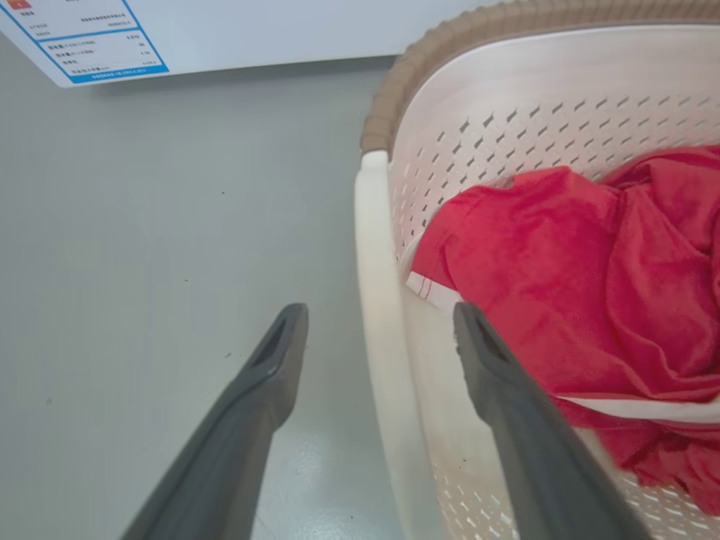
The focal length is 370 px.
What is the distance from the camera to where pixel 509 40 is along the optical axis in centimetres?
15.7

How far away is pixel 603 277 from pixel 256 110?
0.963 ft

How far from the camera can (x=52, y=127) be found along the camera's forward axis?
32.2 cm

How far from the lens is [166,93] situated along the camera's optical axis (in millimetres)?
326

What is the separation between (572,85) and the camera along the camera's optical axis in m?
0.18

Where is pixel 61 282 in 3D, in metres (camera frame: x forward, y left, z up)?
(0.286, 0.223, -0.009)

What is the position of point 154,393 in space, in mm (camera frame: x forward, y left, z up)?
(264, 143, -87)

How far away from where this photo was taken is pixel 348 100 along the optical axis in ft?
1.05

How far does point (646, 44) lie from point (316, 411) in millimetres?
280

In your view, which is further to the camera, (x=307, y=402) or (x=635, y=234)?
(x=307, y=402)

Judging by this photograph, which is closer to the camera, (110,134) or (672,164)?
(672,164)

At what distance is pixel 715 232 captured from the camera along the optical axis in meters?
0.18

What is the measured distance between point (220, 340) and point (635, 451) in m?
0.27

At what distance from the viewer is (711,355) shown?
175 mm

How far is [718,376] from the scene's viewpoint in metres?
0.17

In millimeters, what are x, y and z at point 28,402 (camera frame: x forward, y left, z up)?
(263, 233, -93)

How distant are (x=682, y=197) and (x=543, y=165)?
0.08m

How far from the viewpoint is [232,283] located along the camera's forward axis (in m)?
0.28

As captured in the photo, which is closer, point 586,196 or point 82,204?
point 586,196

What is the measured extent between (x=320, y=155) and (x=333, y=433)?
21.6cm

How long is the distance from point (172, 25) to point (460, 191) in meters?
0.23
